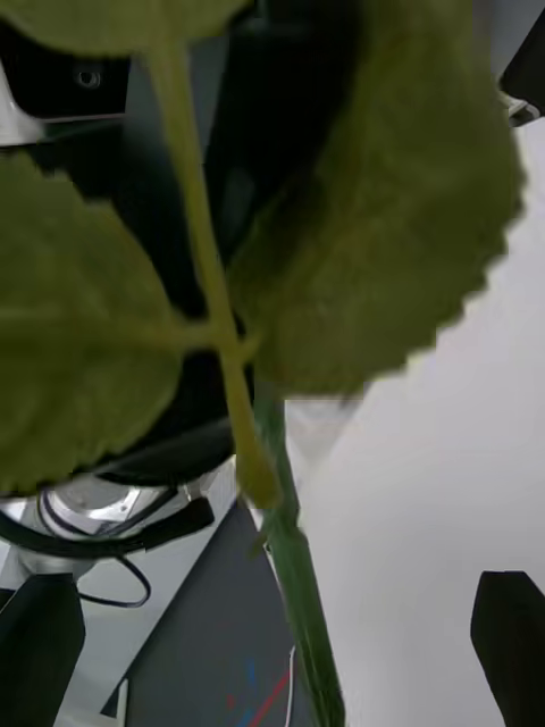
Q: Are the camera and point 101,583 separated by more than 2 meters?
A: yes
Q: Say the depth of point 343,506. Measure in meters. No need to be exact. Digits only.
A: 0.55
Q: Tell me if point 430,533 is farther away than point 265,680.
A: no
Q: Of point 231,574 and point 477,542, which has the smaller depth?
A: point 477,542
Q: If I drew a straight line from point 231,574 to point 101,583, how long would it be, in meters? No need to be exact. Digits only.
A: 0.81
